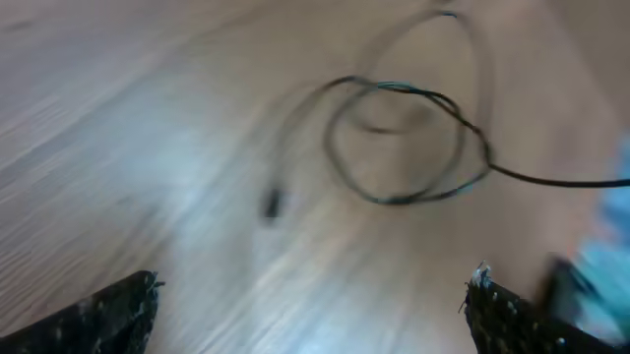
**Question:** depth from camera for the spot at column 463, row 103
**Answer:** 45.7 cm

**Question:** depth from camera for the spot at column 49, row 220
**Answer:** 25.2 cm

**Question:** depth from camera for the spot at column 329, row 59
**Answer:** 37.3 cm

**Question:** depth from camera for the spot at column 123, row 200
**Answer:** 27.4 cm

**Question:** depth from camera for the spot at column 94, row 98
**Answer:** 27.3 cm

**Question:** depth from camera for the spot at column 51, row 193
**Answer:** 25.4 cm

